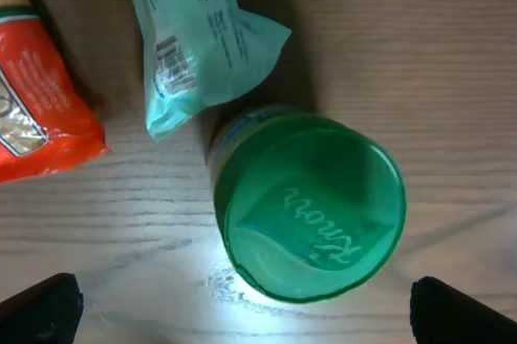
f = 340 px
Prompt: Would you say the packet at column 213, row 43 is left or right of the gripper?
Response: Left.

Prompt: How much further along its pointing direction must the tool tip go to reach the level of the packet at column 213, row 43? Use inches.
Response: 2.7 inches.

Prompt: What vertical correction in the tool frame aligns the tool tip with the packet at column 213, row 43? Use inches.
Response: 2.3 inches up.

